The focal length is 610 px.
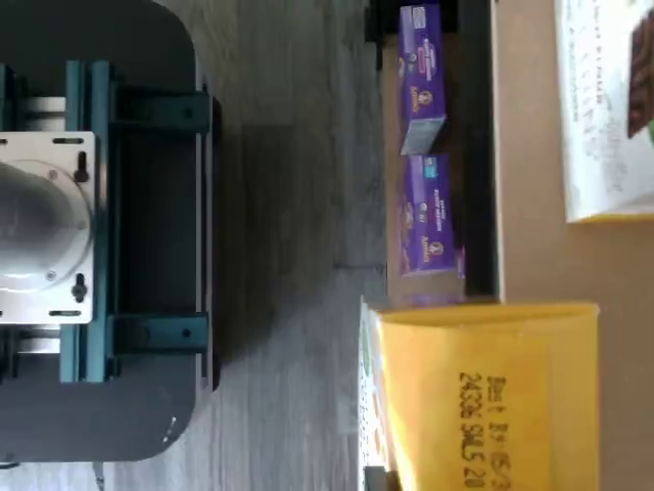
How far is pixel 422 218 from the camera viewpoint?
2.404 feet

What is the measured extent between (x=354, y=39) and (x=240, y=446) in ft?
2.276

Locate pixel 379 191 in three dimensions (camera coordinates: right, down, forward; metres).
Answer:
(0.073, -0.108, 1.020)

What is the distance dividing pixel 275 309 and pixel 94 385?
0.376 metres

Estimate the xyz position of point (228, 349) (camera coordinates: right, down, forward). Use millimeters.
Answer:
(-174, 150, 1000)

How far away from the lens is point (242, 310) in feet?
3.296

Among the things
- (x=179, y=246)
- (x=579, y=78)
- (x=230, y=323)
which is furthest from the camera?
(x=230, y=323)

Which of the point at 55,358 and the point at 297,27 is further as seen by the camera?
the point at 297,27

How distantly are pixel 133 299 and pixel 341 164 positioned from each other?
0.462 meters

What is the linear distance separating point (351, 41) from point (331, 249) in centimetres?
35.2

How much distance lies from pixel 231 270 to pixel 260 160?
0.621 ft

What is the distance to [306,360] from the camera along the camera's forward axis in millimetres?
997

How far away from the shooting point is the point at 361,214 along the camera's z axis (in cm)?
101.7

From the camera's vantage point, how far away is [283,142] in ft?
3.368

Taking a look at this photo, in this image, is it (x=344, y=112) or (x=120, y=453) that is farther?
(x=344, y=112)

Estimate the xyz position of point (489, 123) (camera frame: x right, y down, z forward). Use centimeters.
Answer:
(7.4, -6.4, 29.8)

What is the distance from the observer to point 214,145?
0.886 meters

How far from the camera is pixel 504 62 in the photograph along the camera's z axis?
0.287m

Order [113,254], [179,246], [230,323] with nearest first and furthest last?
[113,254], [179,246], [230,323]

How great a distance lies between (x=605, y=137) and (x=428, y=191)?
1.641ft

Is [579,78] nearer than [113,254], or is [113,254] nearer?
[579,78]

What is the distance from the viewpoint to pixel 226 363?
998mm

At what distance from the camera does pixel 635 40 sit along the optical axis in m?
0.205
